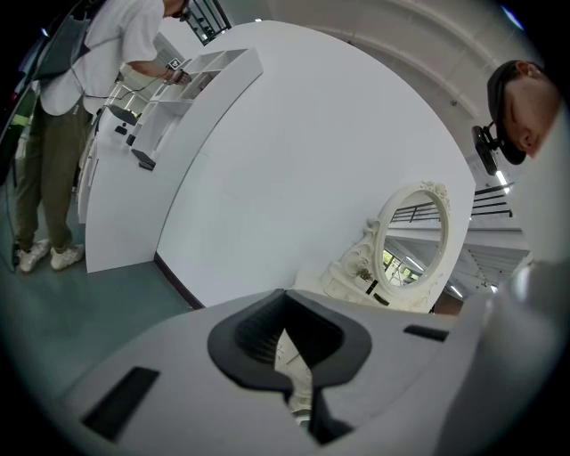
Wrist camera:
**So how far away from us is the spot at (x=161, y=216) in this picture (millimetres)? Leave out the unit.**
801

**So how far away from us is the spot at (x=230, y=193) in this picture (millimetres)? Leave out the unit.**
747

**So how far away from us is the spot at (x=341, y=196) in this picture (millimetres)? Leave out the unit.**
648

